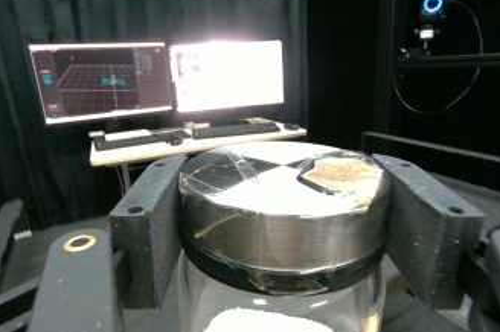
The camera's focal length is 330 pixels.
Q: Give me the longest visible dimension of the monitor at column 102, row 79.
[A] 0.67 meters
[B] 0.42 meters
[C] 1.07 meters
A: [A] 0.67 meters
Q: Would a 0.9 meters slot accommodate the monitor at column 102, row 79 widthwise?
[A] No
[B] Yes
A: [B] Yes
Q: Pick the nearer of the jar and the monitor at column 102, row 79.
[A] the monitor
[B] the jar
A: [B] the jar
